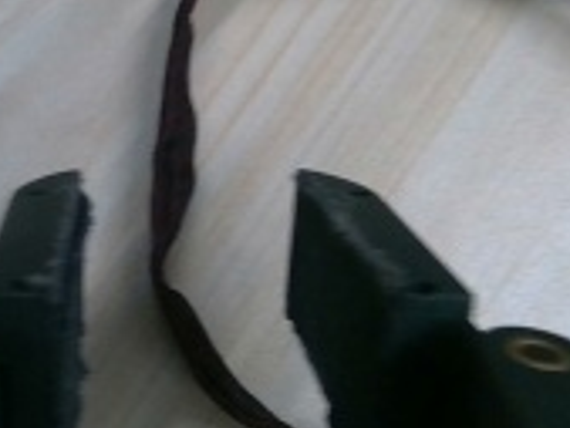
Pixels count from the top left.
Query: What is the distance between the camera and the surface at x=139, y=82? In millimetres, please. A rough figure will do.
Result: About 135 millimeters.
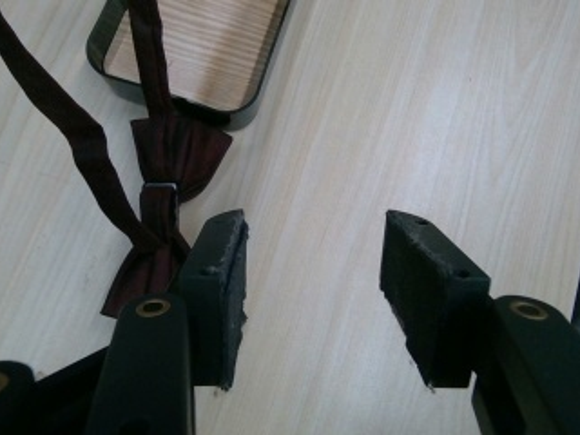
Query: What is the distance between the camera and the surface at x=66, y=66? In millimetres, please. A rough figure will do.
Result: About 240 millimeters.
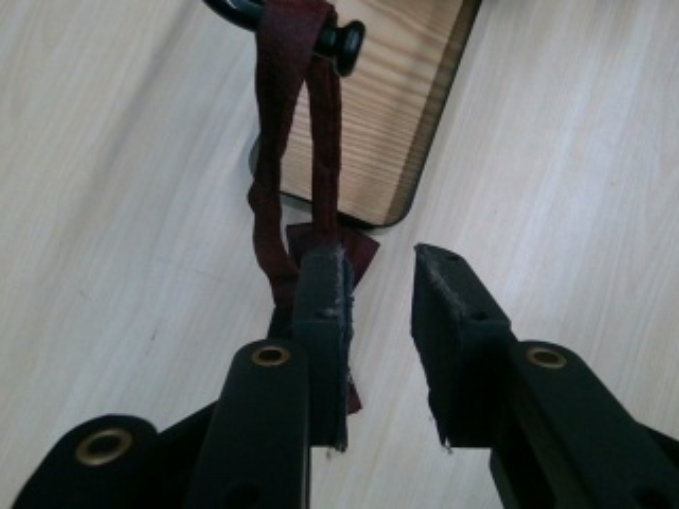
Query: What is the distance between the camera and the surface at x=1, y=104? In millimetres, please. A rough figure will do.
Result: About 300 millimeters.
